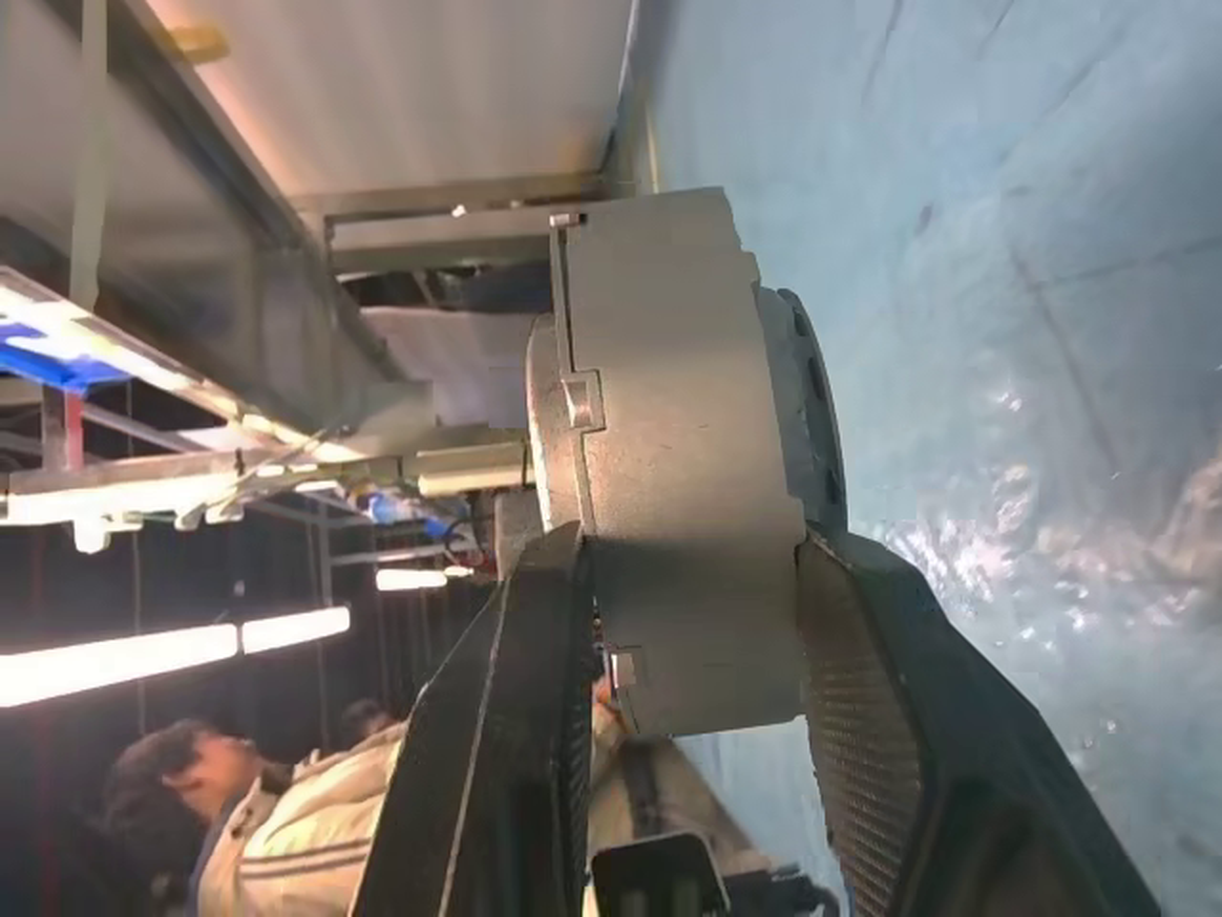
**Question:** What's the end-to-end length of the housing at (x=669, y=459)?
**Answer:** About 7.5 cm.

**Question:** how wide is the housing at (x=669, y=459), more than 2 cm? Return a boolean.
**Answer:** true

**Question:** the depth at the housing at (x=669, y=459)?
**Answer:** About 9.2 cm.

